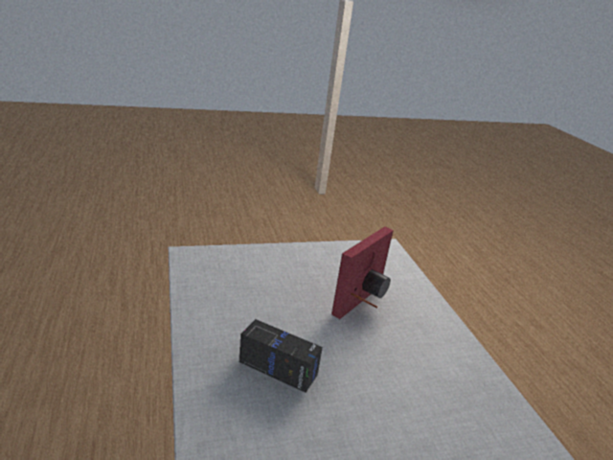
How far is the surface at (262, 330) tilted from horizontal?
0 degrees
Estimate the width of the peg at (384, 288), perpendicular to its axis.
0.051 meters
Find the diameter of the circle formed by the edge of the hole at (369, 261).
0.046 meters
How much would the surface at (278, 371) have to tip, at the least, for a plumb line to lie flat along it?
0 degrees
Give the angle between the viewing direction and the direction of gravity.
62 degrees
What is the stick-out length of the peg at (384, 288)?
0.042 meters
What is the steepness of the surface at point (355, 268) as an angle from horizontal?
90 degrees
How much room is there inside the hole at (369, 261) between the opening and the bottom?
0.006 meters
